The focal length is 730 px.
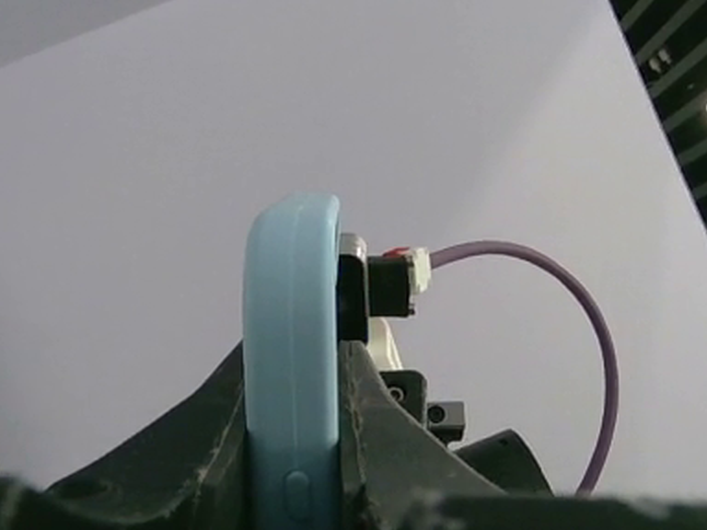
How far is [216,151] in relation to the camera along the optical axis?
914 mm

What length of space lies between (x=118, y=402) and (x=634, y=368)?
636 mm

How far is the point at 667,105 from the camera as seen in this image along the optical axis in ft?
9.95

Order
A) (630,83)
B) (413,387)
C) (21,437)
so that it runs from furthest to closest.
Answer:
(630,83) → (21,437) → (413,387)

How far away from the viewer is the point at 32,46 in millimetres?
906

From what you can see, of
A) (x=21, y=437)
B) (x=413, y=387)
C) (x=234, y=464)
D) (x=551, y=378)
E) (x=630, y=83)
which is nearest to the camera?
(x=234, y=464)

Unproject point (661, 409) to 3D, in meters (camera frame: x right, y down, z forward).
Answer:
(0.384, 0.180, 0.910)

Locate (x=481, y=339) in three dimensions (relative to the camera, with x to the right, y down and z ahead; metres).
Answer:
(0.158, 0.093, 0.906)

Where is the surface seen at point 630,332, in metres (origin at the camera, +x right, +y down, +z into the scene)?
(0.350, 0.085, 0.923)

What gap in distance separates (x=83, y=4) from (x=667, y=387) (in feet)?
2.83

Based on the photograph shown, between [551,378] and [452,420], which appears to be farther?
[551,378]

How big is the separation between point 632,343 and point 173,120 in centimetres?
64.5

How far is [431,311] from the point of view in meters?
0.91

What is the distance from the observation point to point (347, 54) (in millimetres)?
949

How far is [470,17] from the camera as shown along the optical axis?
0.97 m

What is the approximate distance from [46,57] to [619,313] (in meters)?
0.80

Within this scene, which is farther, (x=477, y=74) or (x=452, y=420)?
(x=477, y=74)

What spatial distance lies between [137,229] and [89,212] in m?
0.06

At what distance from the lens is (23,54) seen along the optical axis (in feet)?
2.98

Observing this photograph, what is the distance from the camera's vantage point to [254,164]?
3.001 feet

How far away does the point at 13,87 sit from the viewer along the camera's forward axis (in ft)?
2.99

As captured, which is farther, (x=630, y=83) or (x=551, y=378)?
(x=630, y=83)

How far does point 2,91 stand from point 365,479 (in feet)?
3.21
